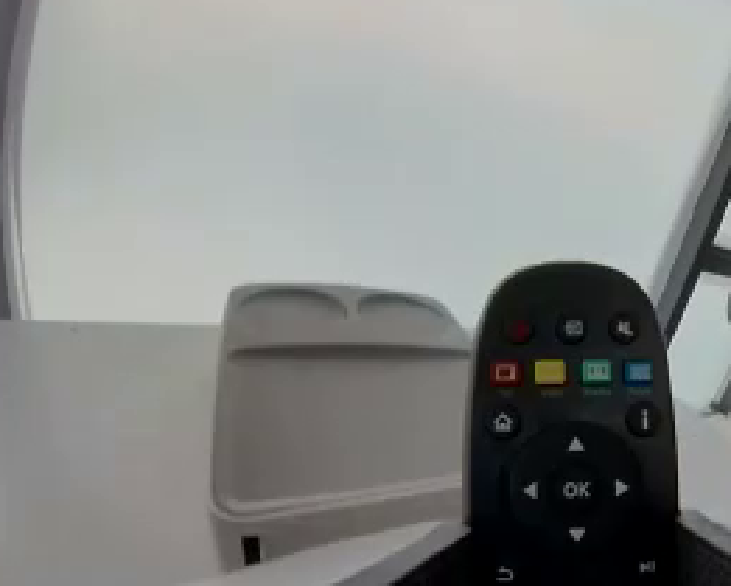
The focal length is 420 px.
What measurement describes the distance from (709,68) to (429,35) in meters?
0.83

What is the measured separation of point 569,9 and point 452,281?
66.1 centimetres

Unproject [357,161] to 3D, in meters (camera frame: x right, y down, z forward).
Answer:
(-0.024, -0.244, 0.820)

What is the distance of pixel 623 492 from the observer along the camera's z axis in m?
0.08

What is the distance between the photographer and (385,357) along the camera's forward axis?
13.30 inches

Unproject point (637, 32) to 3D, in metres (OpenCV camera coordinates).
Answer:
(0.577, -0.655, 0.781)

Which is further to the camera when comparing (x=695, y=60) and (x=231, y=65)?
(x=695, y=60)

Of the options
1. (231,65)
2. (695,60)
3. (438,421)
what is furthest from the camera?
(695,60)

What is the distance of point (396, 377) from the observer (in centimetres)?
31.7

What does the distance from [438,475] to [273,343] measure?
159 millimetres

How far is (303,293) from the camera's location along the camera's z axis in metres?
0.41

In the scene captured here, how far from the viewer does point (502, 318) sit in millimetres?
99

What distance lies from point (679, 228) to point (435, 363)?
45.62 inches

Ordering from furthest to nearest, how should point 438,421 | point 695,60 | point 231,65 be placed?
point 695,60, point 231,65, point 438,421

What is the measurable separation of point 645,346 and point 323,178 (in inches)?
30.83

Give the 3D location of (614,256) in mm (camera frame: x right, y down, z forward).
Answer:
(680, -114, 1042)

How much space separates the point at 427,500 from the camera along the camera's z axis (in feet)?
0.74

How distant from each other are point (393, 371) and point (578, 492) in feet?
0.79

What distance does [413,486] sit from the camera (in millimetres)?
226

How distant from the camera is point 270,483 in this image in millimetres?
218

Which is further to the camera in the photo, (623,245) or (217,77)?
(623,245)

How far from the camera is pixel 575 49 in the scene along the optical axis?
785 mm

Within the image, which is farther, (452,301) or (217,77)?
(452,301)
